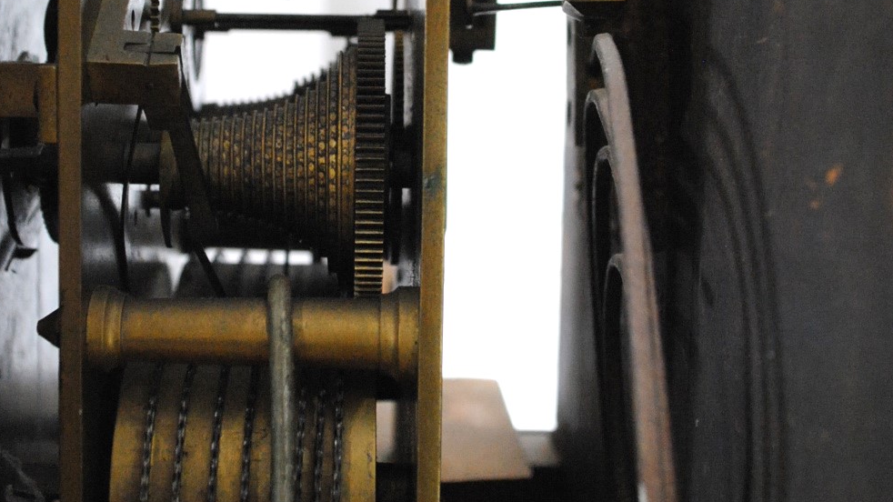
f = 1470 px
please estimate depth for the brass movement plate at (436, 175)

24.0 centimetres

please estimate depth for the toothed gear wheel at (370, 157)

27.6 centimetres

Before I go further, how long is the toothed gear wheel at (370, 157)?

5.2 centimetres

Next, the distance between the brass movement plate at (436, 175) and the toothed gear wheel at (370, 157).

3.8 centimetres

